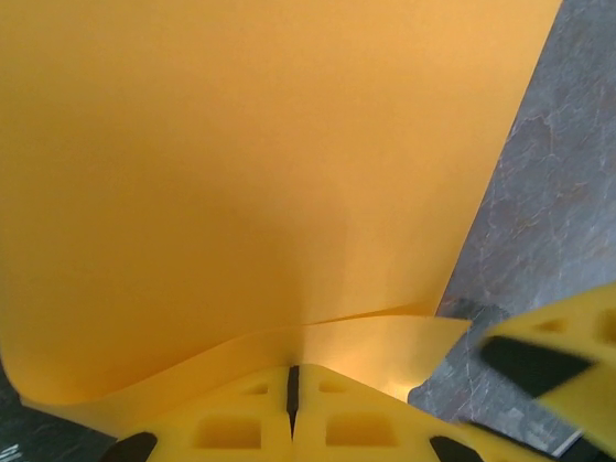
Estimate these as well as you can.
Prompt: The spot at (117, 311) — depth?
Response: ~6.3 cm

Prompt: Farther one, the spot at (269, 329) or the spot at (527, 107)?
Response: the spot at (527, 107)

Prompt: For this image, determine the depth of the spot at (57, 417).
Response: ~6.4 cm

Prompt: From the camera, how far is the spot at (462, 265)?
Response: ~12.0 cm

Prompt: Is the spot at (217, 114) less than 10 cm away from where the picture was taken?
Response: yep

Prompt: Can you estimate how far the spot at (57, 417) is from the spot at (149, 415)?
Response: ~1.5 cm

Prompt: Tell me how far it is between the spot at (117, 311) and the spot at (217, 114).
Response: ~3.2 cm

